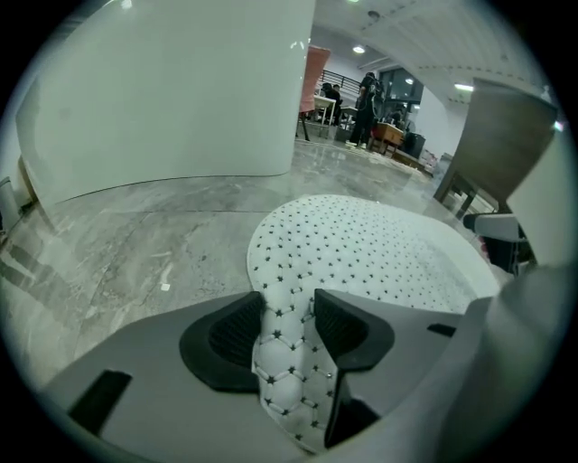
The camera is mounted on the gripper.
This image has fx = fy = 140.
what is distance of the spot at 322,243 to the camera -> ~0.161m
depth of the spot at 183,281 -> ~0.105m
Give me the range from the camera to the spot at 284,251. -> ~0.145m
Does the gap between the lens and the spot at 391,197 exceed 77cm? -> no
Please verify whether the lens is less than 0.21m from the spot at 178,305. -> yes
